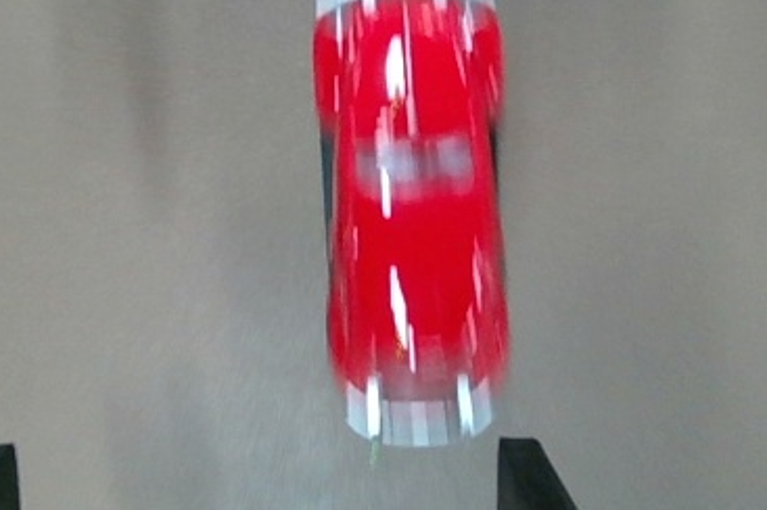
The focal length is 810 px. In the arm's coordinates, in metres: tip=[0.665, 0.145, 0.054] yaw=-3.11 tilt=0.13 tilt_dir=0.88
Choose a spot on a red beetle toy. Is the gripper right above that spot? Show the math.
Red beetle toy: pixel (410, 201)
Where the gripper would land: (295, 336)
Offset right in the picture ~ 0.030 m
Offset up in the picture ~ 0.050 m
Picture right, in the arm's axes = (cos(yaw), sin(yaw)) = (cos(-3.11), sin(-3.11)) = (-1.000, -0.032)
Picture up, in the arm's axes = (-sin(yaw), cos(yaw)) = (0.032, -1.000)
Move = offset right * picture right + offset up * picture up = 0.030 * (-1.000, -0.032) + 0.050 * (0.032, -1.000) = (-0.028, -0.051) m
New position = tip + move = (0.665, 0.145) + (-0.028, -0.051) = (0.637, 0.094) m
Length of the move = sqrt((-0.028)**2 + (-0.051)**2) = 0.058 m
Lined up (within 0.02 m)? 0.058 >= 0.02, so no
